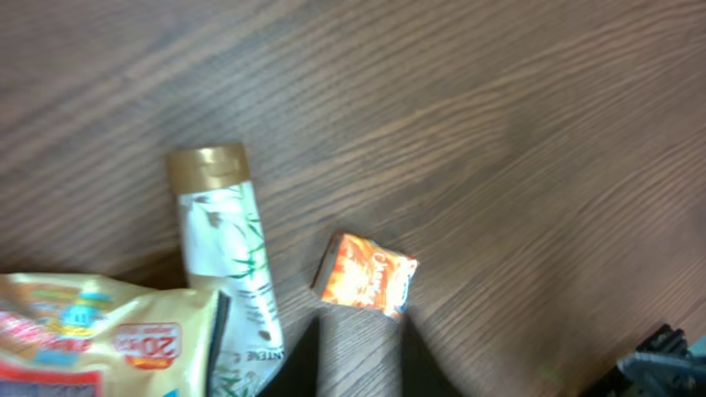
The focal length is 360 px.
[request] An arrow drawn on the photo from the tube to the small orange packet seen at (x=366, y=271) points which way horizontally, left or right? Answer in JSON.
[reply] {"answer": "right"}
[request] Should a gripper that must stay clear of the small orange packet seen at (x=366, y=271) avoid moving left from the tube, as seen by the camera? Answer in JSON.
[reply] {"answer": "no"}
